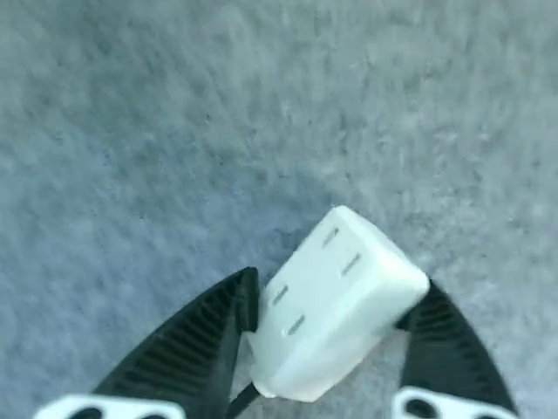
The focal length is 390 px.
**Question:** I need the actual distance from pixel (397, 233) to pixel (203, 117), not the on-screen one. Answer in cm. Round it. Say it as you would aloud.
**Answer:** seven centimetres

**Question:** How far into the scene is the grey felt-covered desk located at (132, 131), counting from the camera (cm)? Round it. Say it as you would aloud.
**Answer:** thirteen centimetres

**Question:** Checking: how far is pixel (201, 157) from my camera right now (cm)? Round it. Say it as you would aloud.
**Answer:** thirteen centimetres

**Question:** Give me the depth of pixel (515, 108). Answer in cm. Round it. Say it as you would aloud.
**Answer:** twelve centimetres

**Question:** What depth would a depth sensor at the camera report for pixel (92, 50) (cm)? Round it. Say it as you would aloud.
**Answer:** thirteen centimetres

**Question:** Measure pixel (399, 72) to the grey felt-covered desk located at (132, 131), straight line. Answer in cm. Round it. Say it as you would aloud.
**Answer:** nine centimetres

